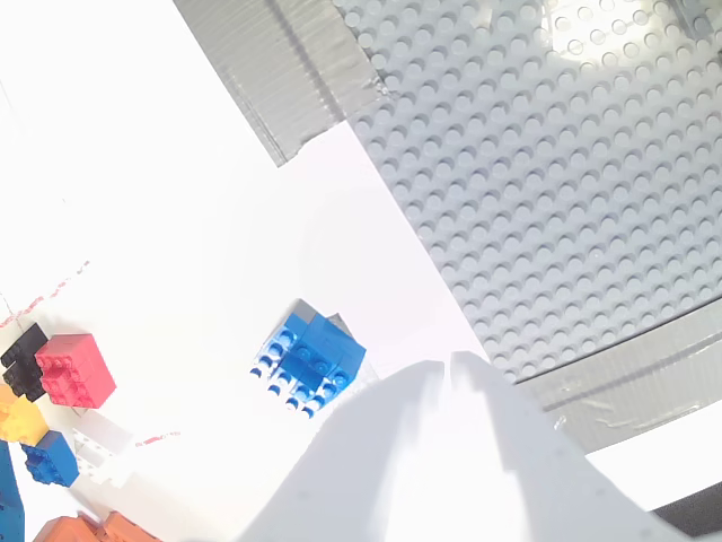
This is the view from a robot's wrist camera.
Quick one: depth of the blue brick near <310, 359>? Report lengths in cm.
Approximately 21.8 centimeters.
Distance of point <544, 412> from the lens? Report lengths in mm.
231 millimeters from the camera.
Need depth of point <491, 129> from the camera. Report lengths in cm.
I'd say 19.1 centimeters.
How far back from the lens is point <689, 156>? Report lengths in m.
0.179 meters.
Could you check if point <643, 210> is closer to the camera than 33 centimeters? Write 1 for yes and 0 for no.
1
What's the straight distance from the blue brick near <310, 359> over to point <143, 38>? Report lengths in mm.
Somewhere around 136 millimeters.
